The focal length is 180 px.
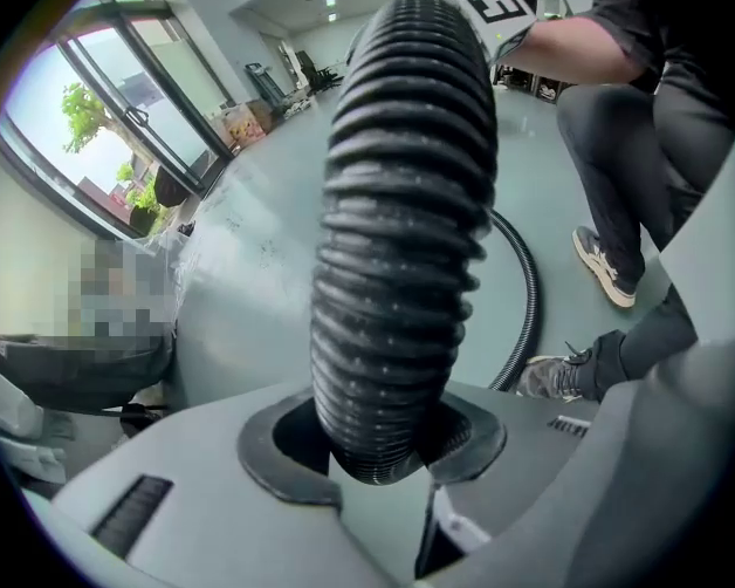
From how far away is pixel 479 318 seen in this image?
395 millimetres

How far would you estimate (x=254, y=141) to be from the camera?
1.590 m

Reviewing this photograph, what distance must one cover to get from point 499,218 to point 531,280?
0.215 metres

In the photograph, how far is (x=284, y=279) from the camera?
581 mm

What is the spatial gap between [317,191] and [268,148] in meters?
1.279

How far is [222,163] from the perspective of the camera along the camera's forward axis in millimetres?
1444

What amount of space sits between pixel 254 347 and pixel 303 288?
262 mm

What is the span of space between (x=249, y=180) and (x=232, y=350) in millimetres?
1206

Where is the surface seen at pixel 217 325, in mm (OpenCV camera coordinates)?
(-623, 133, 603)

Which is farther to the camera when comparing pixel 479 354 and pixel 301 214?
pixel 301 214

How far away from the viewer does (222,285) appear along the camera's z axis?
2.205 ft

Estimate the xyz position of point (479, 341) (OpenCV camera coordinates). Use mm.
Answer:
(268, 116, 377)

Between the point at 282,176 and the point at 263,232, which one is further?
the point at 282,176

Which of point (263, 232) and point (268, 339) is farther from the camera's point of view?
point (263, 232)

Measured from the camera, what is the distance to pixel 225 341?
22.20 inches

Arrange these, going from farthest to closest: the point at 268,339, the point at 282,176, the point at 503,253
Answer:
the point at 282,176, the point at 268,339, the point at 503,253

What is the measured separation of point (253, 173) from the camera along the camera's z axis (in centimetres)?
106.5

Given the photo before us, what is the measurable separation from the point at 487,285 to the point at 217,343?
3.141ft

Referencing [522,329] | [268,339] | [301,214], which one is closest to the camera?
[522,329]

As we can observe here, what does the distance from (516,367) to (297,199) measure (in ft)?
3.258

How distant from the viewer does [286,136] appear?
1.265 m

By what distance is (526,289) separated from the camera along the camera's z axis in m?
0.381

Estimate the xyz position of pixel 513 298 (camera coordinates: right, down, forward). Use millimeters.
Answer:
(382, 13, 387)
